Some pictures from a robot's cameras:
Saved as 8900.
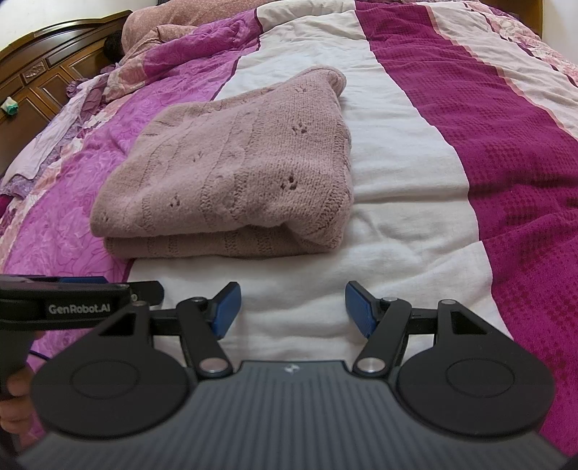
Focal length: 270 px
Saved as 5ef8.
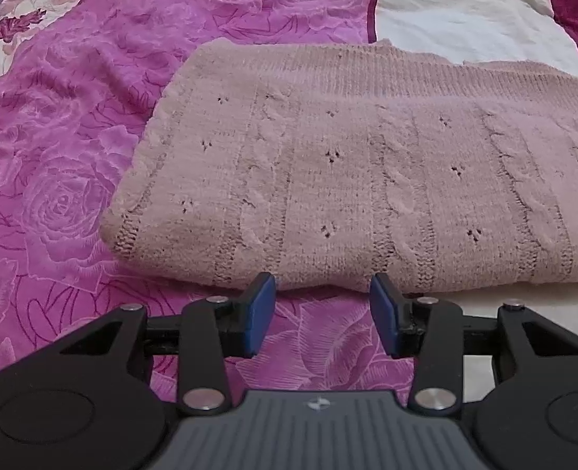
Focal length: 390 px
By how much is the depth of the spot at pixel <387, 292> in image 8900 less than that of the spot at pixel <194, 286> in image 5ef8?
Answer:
43 millimetres
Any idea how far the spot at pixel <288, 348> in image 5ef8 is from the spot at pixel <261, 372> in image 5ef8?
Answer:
17 millimetres
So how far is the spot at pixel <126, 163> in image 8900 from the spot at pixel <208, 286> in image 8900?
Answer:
135 millimetres
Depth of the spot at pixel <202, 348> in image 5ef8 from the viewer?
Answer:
80 millimetres
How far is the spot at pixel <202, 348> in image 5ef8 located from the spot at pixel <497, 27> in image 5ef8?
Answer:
472 millimetres
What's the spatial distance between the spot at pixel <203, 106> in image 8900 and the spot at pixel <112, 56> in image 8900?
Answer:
1629 millimetres
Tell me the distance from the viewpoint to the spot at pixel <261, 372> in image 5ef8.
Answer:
177 millimetres
